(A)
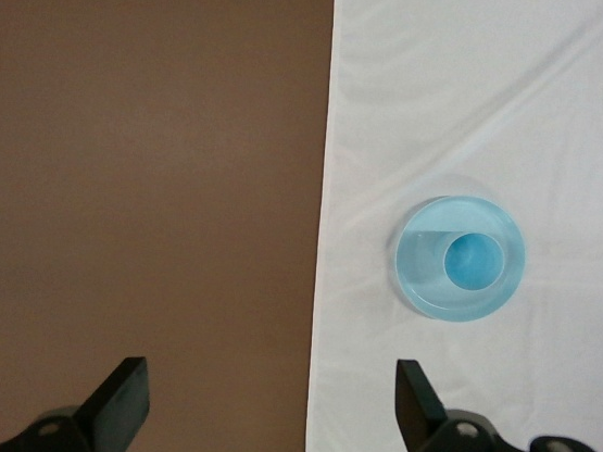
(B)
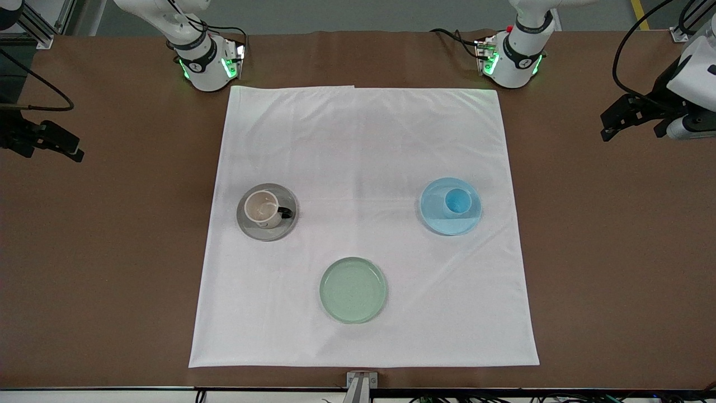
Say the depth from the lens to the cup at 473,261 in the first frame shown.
580 millimetres

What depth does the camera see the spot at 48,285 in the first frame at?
643 millimetres

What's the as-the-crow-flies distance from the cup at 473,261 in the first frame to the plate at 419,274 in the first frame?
76 millimetres

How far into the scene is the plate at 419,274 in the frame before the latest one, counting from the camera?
615 millimetres

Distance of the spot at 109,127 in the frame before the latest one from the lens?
613 millimetres

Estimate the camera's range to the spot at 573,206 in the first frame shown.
603 millimetres

